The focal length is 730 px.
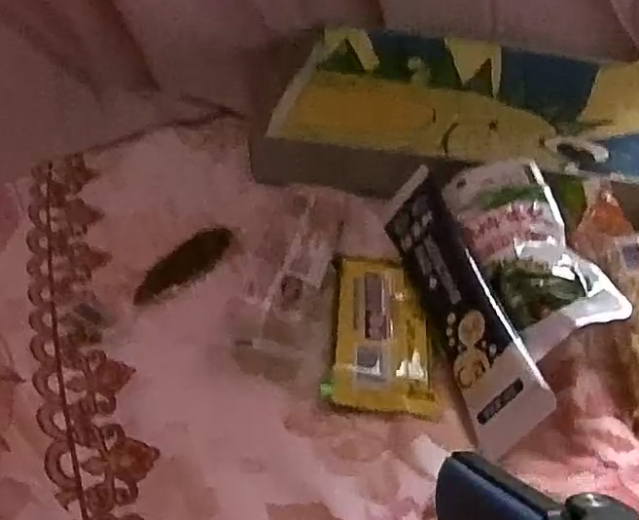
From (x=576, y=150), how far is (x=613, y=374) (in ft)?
0.812

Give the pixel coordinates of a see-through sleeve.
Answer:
(285,289)

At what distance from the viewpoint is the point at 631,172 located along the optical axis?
0.517 m

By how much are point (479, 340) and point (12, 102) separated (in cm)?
41.0

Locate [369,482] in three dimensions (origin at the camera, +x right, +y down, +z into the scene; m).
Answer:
(0.023, 0.094, 0.297)

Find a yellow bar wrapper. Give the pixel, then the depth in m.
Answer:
[372, 338], 0.355 m

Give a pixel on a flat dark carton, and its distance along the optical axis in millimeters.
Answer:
(470, 318), 346 millimeters

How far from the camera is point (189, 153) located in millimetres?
517

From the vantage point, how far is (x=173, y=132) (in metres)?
0.542

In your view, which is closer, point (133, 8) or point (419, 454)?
point (419, 454)

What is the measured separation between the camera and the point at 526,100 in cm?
62.1

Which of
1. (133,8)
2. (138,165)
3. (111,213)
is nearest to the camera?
(111,213)

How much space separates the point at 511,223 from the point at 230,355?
164 mm

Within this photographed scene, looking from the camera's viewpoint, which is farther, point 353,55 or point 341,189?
point 353,55

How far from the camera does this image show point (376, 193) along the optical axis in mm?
482

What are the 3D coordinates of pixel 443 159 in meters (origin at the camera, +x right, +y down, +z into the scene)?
(0.081, -0.064, 0.458)

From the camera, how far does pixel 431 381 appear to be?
1.147 ft

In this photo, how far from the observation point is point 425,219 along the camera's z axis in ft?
1.315

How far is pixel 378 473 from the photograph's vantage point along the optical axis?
0.301 meters

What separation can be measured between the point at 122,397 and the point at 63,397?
2.9 centimetres
